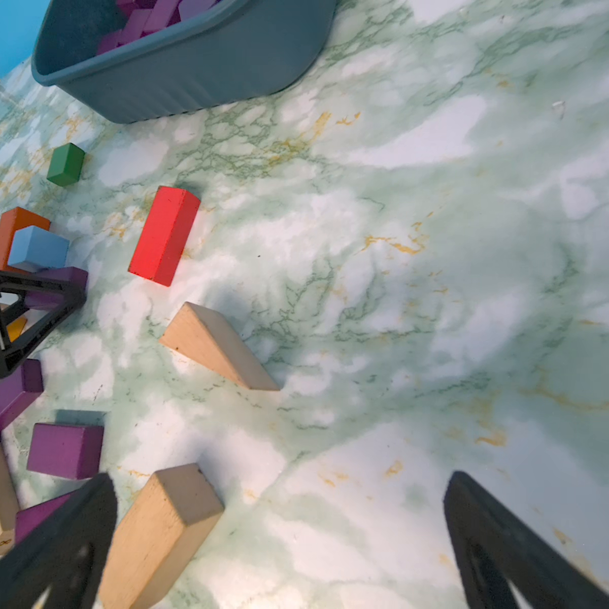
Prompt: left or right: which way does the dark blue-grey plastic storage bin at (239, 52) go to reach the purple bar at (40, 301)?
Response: left

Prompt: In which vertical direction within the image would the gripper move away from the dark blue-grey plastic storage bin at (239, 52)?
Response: down

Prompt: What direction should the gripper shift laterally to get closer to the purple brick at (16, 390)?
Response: left

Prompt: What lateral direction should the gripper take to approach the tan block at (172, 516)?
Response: left

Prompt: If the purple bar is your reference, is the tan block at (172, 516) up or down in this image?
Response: down

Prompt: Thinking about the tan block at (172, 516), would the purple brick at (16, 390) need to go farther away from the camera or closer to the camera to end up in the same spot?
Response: closer

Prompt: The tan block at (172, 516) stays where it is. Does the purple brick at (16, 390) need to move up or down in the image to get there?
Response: down

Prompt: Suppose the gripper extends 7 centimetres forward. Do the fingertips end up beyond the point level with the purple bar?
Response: No.

